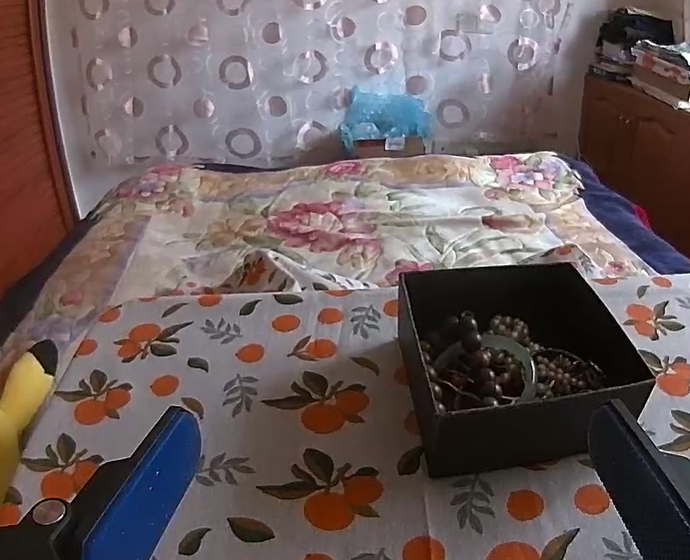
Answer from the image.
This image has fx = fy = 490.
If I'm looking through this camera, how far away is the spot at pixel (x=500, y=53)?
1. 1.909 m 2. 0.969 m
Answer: 1. 1.909 m
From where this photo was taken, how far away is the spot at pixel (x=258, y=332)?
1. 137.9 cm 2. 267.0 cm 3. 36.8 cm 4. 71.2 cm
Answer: 3. 36.8 cm
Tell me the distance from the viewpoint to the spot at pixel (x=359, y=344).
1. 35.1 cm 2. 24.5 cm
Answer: 1. 35.1 cm
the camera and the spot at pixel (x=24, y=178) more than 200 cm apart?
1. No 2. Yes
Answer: 1. No
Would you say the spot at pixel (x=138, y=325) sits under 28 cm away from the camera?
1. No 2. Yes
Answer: 1. No
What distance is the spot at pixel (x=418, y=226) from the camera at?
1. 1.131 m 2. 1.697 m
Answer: 1. 1.131 m
